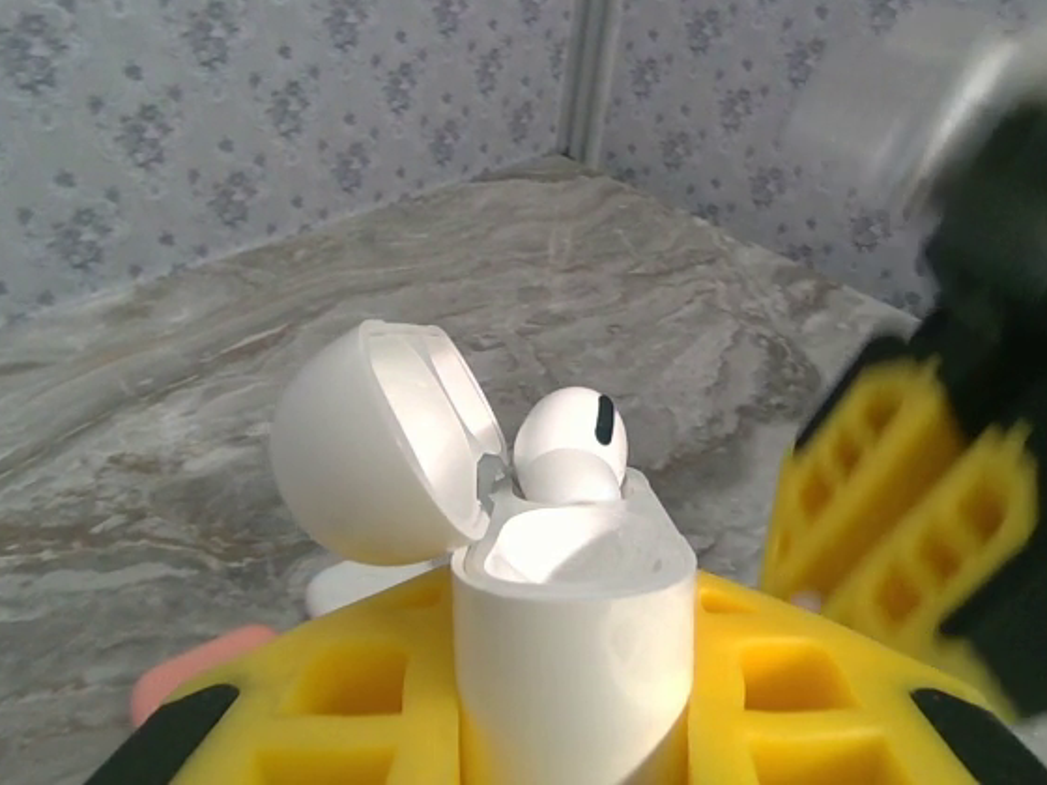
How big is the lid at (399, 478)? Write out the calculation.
Real span ~ 2.0 cm
Opposite edges: (332, 344), (438, 555)
Span in pixels = sqrt((438 - 332)**2 + (555 - 344)**2) = 236 px
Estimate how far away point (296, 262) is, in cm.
59.7
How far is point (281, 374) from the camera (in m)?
0.484
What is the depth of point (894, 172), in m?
0.112
